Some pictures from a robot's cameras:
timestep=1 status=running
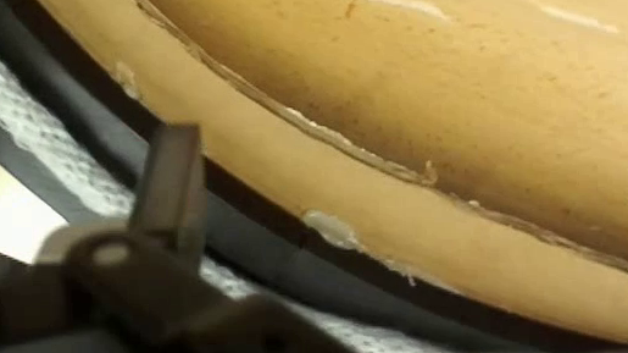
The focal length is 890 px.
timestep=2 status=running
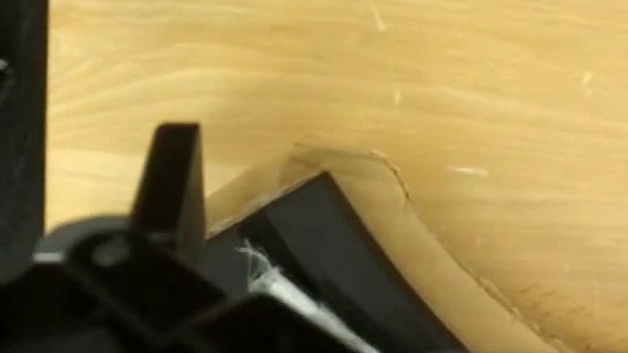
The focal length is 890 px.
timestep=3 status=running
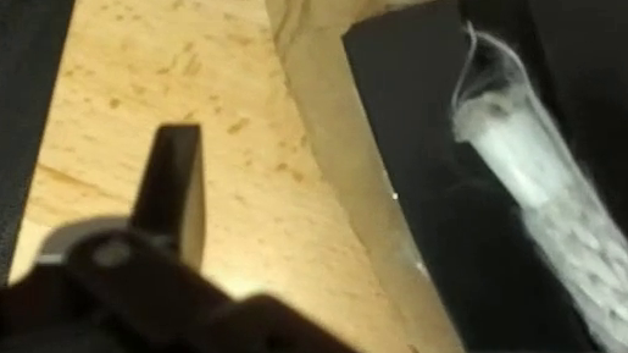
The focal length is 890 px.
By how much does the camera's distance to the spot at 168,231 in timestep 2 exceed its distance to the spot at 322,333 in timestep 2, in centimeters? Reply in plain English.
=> Compared with the spot at 322,333 in timestep 2, the spot at 168,231 in timestep 2 is farther from the lens by 3.2cm.
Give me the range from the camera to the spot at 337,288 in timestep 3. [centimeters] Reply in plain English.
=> The camera's distance to the spot at 337,288 in timestep 3 comes out to 27.5cm.
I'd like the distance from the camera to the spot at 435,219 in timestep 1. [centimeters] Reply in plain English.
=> The camera sees the spot at 435,219 in timestep 1 at a depth of 39.9cm.
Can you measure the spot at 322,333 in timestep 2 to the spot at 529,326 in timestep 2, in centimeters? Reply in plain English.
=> distance from the spot at 322,333 in timestep 2 to the spot at 529,326 in timestep 2 is roughly 27.2cm
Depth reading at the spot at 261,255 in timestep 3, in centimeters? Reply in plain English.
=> From where the picture was taken, the spot at 261,255 in timestep 3 is about 27.6cm away.
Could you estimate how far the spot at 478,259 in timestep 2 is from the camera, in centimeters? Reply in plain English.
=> From where the picture was taken, the spot at 478,259 in timestep 2 is about 39.8cm away.
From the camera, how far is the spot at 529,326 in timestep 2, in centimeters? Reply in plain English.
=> The spot at 529,326 in timestep 2 appears at a camera distance of 34.8cm.
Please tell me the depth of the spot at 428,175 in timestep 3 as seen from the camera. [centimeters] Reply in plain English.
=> The camera's distance to the spot at 428,175 in timestep 3 comes out to 18.7cm.
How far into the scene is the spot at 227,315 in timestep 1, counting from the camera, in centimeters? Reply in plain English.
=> Relative to the camera, the spot at 227,315 in timestep 1 sits at a depth of 9.4cm.
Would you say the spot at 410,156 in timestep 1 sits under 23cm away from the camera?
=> No
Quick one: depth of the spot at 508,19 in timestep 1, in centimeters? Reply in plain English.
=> The spot at 508,19 in timestep 1 is at a depth of 40.3cm.
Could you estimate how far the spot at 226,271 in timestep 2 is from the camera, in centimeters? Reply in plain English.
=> Looking through the camera, the spot at 226,271 in timestep 2 is about 34.3cm away.
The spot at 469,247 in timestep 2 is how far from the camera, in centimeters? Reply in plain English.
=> The distance from the camera to the spot at 469,247 in timestep 2 is 39.7cm.
